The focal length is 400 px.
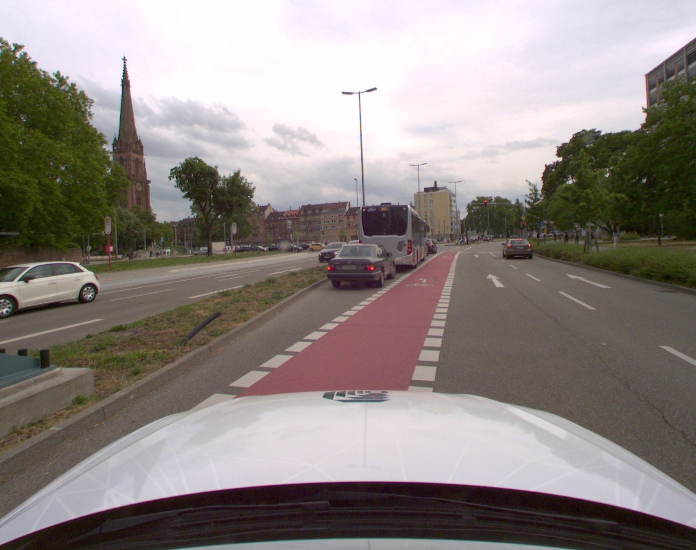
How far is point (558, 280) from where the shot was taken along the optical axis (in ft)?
46.0

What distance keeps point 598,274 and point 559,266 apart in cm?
510

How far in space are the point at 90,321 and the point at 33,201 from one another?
2576cm

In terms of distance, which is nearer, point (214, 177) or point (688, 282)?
point (688, 282)

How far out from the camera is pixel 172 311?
8.76 metres

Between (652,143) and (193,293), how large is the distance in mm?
30554

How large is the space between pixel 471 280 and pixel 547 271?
5.45m

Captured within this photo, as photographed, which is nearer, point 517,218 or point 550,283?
point 550,283

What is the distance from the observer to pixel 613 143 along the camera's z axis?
65906 mm

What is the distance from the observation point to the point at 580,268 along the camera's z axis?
18665mm

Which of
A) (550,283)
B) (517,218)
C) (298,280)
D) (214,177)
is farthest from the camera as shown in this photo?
(517,218)

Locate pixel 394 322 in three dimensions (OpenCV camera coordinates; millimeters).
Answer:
(858, 857, 7536)

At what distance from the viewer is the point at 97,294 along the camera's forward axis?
13.3 m

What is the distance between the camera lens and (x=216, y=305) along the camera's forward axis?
946 centimetres

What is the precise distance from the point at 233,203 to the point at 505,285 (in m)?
36.2

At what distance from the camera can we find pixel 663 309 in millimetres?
8248

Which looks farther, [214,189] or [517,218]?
[517,218]

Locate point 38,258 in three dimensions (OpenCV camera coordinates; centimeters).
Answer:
(-3152, -176, 4070)

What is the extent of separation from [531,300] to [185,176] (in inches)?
1613

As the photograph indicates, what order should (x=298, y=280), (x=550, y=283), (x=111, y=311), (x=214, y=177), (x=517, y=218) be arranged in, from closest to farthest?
(x=111, y=311) → (x=550, y=283) → (x=298, y=280) → (x=214, y=177) → (x=517, y=218)

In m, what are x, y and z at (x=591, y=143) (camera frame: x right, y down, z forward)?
(44.07, -23.56, 70.38)

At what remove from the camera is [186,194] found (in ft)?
143

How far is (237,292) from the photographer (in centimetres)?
1184
